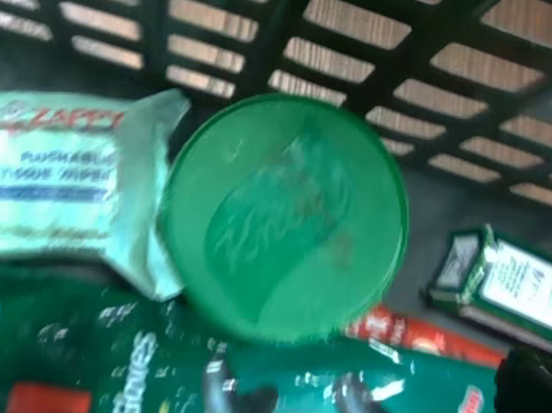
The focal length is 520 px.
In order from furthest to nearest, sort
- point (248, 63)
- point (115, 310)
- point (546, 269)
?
1. point (546, 269)
2. point (115, 310)
3. point (248, 63)

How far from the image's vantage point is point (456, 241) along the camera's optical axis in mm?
229

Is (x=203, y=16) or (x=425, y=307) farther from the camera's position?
(x=425, y=307)

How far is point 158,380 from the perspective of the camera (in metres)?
0.197

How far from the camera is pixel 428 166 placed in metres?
0.219

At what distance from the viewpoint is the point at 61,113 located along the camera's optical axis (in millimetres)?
181

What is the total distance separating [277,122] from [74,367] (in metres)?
0.124

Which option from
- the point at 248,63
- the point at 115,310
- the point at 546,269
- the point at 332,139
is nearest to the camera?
the point at 332,139

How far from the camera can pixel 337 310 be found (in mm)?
139

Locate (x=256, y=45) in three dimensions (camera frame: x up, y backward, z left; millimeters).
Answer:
(50, -160, 6)

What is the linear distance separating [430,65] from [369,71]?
1.9 cm

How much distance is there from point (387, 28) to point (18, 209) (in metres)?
0.133

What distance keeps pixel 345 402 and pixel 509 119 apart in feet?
0.397

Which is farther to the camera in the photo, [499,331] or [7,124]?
[499,331]

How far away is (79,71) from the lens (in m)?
0.208

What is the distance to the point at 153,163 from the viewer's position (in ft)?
0.616

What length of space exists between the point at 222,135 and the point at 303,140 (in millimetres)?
22

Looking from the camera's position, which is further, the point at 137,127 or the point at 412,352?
the point at 412,352

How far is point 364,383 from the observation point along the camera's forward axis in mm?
211

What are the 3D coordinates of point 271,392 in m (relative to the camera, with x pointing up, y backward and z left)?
(-0.072, -0.204, 0.002)

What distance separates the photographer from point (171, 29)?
6.43 inches

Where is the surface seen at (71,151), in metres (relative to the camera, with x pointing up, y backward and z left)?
(0.019, -0.179, 0.073)

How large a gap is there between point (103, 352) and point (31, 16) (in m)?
0.126
